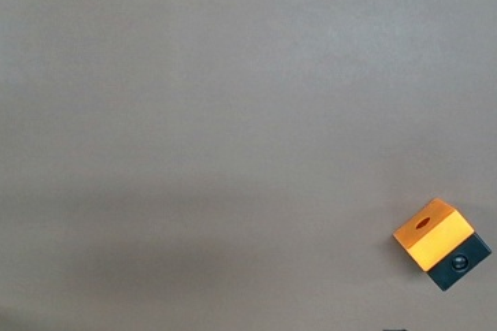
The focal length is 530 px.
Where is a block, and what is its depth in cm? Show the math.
Position in the image: (442, 242)
Endpoints: (417, 214), (467, 272)
Span in pixels = sqrt((467 - 417)^2 + (272 - 214)^2) = 77 px
Physical span ≈ 8.8 cm
Depth = focal length * physical span / span in pixels = 530 * 8.8 / 77 = 60.6 cm
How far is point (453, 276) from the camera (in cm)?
59.0
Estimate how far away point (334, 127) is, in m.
0.651
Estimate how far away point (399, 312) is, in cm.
67.3
